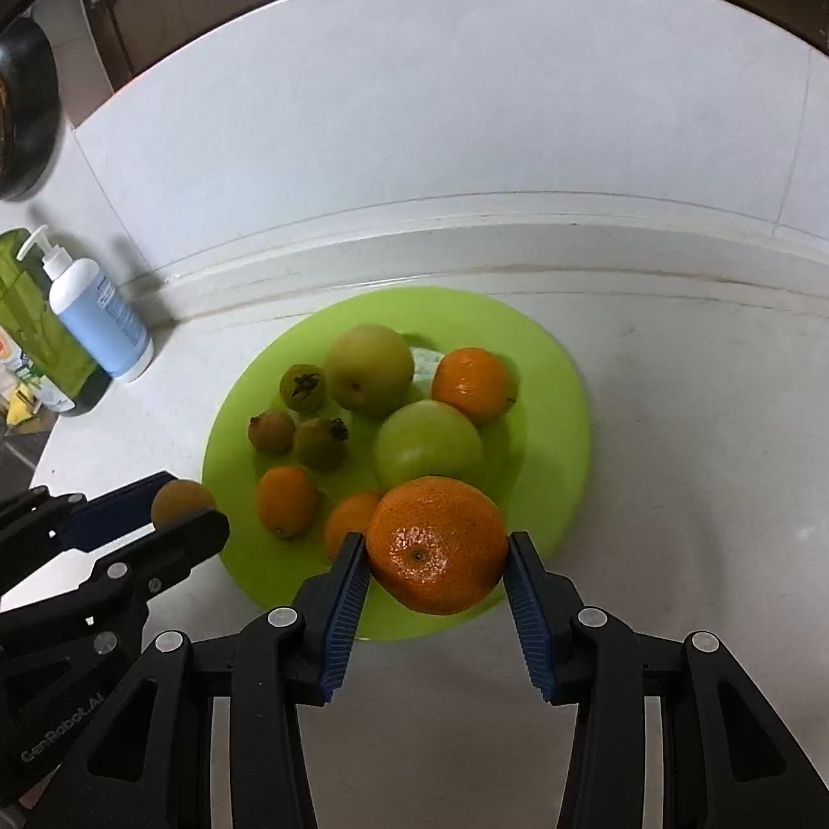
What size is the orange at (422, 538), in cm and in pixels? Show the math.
Physical span: about 4.0 cm
Opposite edges: (374, 514), (500, 577)
Apparent span = sqrt((500 - 374)^2 + (577 - 514)^2) = 141 px
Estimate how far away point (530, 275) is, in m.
0.28
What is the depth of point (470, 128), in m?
0.20
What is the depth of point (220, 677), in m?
0.06
